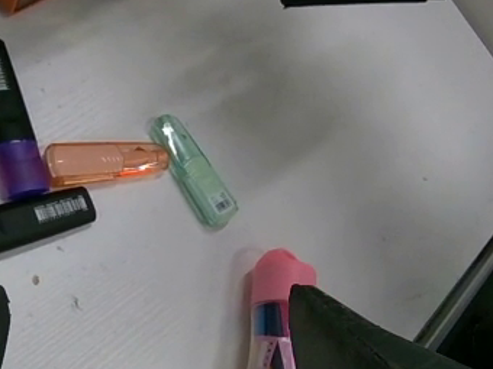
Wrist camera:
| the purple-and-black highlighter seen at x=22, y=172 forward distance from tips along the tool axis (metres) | 0.15 |
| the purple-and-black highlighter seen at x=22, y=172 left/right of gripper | left |
